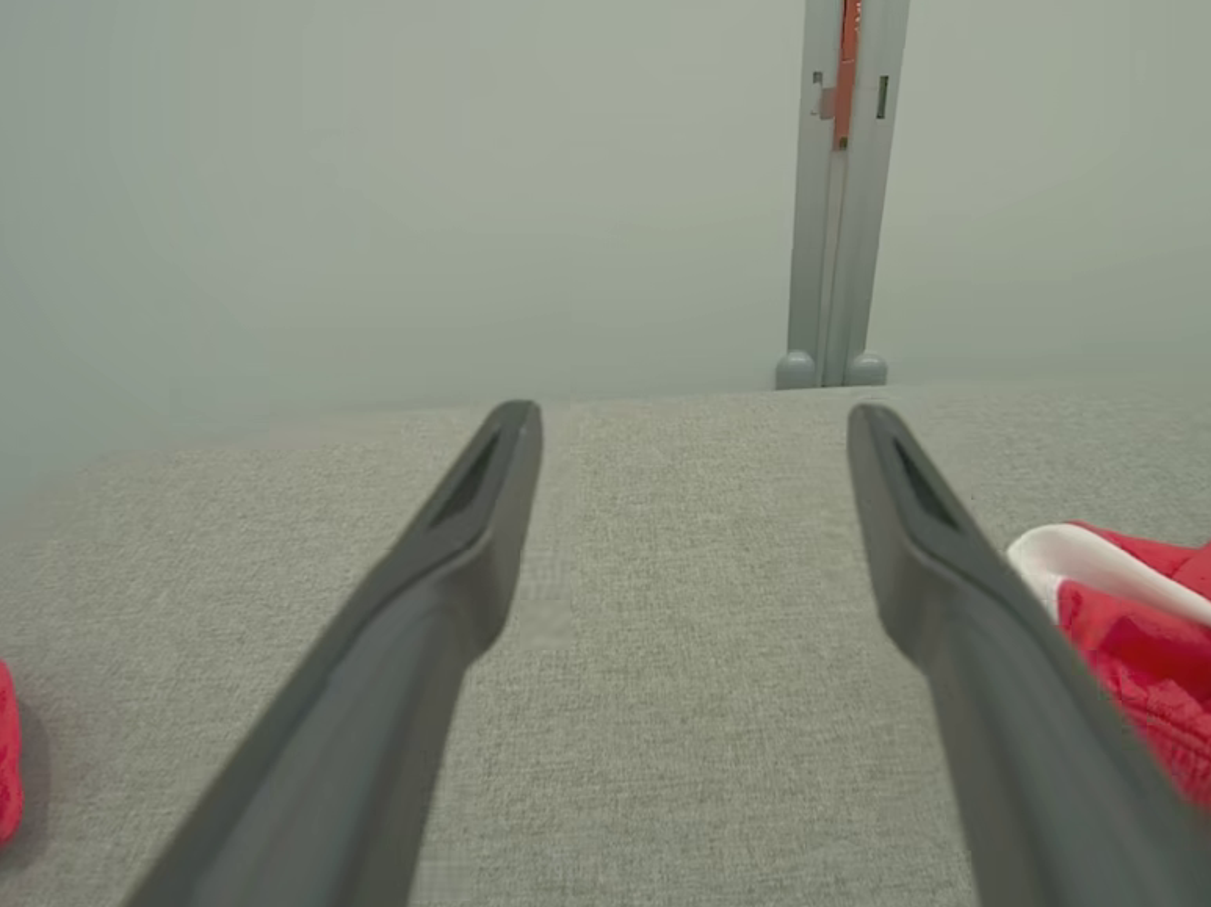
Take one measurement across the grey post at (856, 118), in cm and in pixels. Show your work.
Actual span: about 7.9 cm
Edge pixels: (800, 115), (893, 121)
Apparent span = sqrt((893 - 800)^2 + (121 - 115)^2) = 93 px
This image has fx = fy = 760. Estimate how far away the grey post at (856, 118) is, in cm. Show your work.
Distance = focal length * actual span / apparent span = 760 * 7.9 / 93 = 64.6 cm
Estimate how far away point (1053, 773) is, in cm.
6.0
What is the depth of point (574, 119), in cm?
63.6
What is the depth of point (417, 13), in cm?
58.9
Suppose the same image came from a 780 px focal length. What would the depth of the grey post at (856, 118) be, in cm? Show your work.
Distance = focal length * actual span / apparent span = 780 * 7.9 / 93 = 66.3 cm
